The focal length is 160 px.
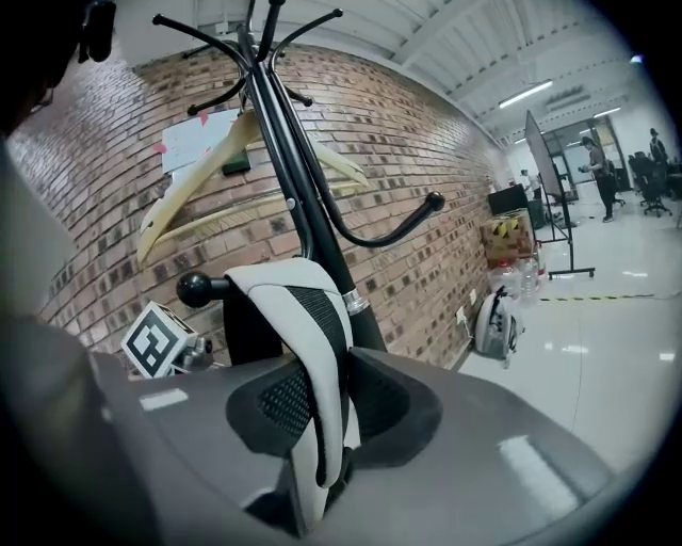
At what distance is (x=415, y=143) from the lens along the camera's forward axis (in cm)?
78.0

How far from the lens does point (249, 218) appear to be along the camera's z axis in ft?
1.377

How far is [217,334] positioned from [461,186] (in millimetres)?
1673

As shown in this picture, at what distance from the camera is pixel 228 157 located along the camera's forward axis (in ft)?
0.559

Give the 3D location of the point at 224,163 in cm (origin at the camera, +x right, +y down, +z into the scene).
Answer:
(-16.3, -14.9, 17.0)

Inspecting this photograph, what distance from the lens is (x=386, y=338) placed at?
2.010ft

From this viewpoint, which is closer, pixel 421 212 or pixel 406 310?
pixel 421 212

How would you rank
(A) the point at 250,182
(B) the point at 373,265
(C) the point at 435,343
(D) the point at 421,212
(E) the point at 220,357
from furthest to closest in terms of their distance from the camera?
(C) the point at 435,343 → (B) the point at 373,265 → (A) the point at 250,182 → (E) the point at 220,357 → (D) the point at 421,212

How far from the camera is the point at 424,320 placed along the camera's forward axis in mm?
719

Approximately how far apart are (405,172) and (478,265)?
3.114 feet

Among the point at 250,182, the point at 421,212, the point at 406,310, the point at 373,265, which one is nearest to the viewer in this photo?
the point at 421,212

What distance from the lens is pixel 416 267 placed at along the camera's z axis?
698 millimetres

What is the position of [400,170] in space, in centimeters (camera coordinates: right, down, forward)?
(29.0, -49.8, 69.3)

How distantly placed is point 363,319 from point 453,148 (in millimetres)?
1719

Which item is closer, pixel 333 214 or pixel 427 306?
pixel 333 214

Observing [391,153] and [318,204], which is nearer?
[318,204]

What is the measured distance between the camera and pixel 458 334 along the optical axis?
880 millimetres

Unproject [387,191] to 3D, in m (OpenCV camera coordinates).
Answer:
(0.200, -0.345, 0.644)

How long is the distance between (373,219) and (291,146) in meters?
0.494

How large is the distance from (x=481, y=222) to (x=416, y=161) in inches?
36.12

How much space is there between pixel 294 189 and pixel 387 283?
537 mm

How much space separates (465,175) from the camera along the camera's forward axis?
42.20 inches

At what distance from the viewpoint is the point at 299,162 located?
151mm
